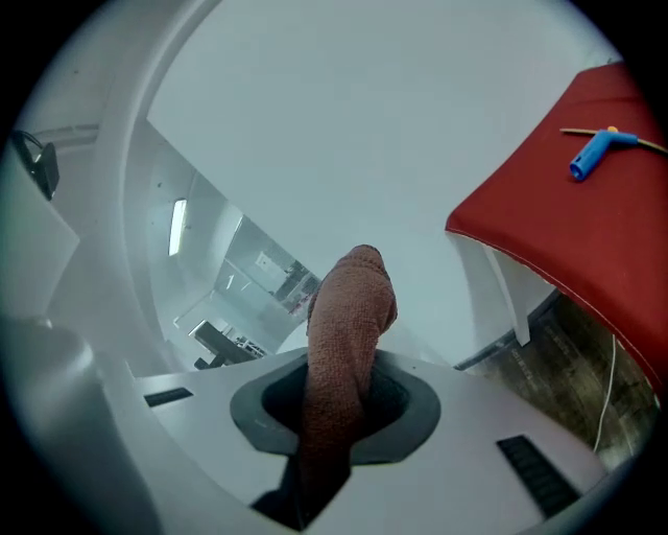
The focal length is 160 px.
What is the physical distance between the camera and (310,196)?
1.275ft

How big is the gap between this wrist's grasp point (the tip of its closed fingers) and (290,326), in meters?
3.781

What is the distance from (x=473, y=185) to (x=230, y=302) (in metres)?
4.657

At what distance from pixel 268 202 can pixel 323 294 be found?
424mm

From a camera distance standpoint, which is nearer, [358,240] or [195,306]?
[358,240]

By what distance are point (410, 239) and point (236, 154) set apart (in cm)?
55.9

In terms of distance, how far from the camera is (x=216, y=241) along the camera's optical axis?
2.791 metres

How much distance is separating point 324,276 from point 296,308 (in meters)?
2.830

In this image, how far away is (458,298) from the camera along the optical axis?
433 millimetres

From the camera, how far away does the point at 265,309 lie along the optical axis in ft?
11.329

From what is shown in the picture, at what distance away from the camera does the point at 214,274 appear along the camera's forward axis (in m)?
3.178

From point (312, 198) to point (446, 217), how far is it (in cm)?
35.1

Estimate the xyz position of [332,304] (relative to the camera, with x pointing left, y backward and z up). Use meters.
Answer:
(0.002, -0.082, -0.019)

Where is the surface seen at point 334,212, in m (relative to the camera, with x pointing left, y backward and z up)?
(0.006, -0.397, 0.146)

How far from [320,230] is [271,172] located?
0.211 meters

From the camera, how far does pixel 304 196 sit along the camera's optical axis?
39.1cm

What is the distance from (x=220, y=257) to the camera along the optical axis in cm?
295.3

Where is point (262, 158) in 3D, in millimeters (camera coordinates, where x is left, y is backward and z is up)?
(204, -359, 304)

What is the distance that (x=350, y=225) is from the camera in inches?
15.90

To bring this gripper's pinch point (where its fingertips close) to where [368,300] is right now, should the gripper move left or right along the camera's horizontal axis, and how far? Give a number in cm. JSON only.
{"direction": "right", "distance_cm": 2.5}

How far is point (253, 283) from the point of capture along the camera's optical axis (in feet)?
10.519

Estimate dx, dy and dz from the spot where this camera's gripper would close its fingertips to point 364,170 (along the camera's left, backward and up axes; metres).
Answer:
(-0.074, -0.233, 0.287)

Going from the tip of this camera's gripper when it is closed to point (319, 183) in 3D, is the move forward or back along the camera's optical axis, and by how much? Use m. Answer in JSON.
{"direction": "forward", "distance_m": 0.263}

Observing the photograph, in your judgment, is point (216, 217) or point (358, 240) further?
point (216, 217)

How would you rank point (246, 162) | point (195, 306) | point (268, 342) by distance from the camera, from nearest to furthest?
point (246, 162) → point (195, 306) → point (268, 342)

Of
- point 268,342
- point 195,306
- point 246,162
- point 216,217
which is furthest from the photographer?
point 268,342

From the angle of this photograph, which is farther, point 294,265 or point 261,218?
point 294,265
